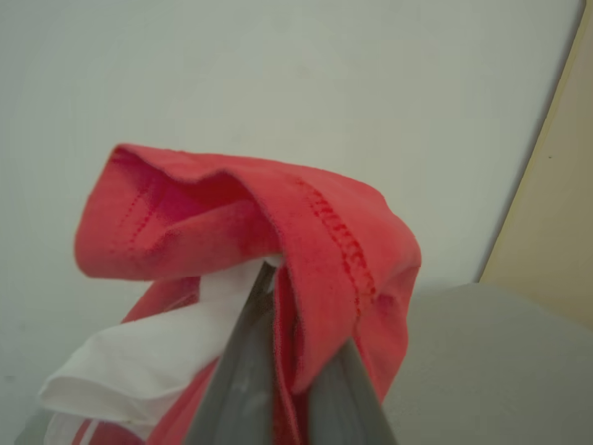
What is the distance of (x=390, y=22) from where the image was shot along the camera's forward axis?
47.9 centimetres

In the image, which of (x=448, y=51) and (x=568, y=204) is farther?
(x=568, y=204)

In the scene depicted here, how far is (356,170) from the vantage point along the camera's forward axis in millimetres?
568

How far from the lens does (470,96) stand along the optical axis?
617 millimetres

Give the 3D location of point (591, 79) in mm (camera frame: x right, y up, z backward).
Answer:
(620, 304, -600)

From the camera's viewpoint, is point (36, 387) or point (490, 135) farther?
point (490, 135)

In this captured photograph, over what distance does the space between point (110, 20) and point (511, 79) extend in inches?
29.68

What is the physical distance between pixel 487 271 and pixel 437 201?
28.3 cm

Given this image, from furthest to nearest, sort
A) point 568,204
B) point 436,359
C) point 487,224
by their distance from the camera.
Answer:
1. point 487,224
2. point 568,204
3. point 436,359

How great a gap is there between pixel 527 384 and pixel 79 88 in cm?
69.2

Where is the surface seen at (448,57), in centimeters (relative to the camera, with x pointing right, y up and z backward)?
(27.9, 30.4, -55.3)

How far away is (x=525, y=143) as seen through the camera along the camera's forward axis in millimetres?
759

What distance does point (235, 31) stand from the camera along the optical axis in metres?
0.397

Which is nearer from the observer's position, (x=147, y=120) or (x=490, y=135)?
(x=147, y=120)

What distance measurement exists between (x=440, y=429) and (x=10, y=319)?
581 millimetres

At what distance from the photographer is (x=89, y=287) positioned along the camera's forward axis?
0.433m

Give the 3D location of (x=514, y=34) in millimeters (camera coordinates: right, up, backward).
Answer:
(443, 382, -600)

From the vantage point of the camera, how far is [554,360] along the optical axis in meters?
0.433

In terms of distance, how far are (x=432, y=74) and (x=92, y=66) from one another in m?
0.535

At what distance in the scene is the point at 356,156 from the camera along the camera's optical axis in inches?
21.94

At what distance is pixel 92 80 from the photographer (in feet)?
1.160

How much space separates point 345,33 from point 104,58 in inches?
12.84

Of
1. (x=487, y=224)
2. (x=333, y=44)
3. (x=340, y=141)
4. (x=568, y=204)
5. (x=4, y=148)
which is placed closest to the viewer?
(x=4, y=148)
